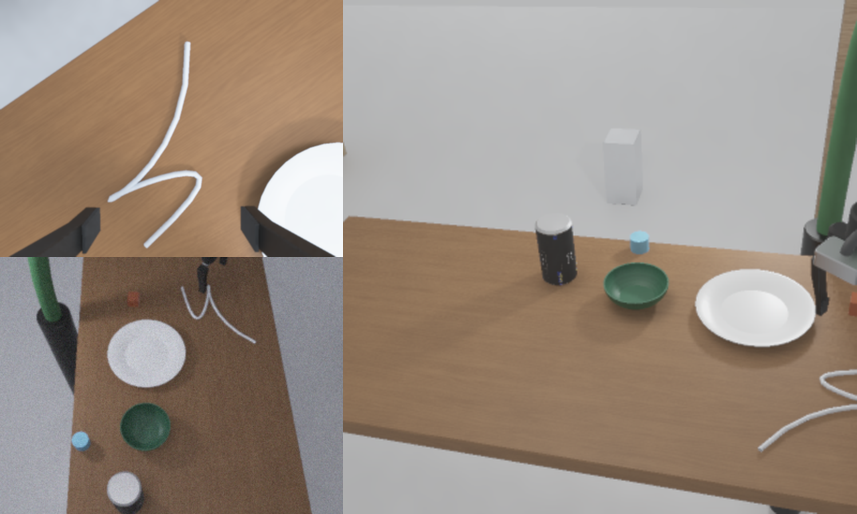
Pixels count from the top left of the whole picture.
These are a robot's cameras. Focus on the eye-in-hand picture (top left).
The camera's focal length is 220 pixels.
- Which way must you shift to be aligned with the plate: left or right? Use a full sentence.
- To bring the tool in line with the plate, nudge it right.
- how far is the plate in front of gripper along the direction its pointing
Give it in mm. Use a full sentence.
- Projected onto the approach axis, the distance from the fingertips to the plate comes to 134 mm.
